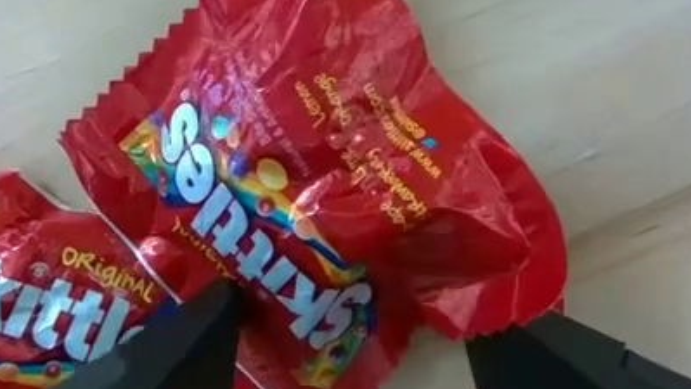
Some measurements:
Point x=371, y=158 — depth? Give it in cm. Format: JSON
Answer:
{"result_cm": 8.3}
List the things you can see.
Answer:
Two red Skittles packets, a pale wood-look surface, dark gripper fingers
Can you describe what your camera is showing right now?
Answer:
Two shiny red Skittles packets lie on a pale wood-look surface, with the dark tips of my gripper at the bottom of the view.
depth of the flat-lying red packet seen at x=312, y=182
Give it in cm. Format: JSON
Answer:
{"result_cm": 8.5}
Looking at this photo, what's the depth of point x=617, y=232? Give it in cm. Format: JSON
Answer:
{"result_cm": 10.8}
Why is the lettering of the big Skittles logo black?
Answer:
The big Skittles lettering is white, not black.
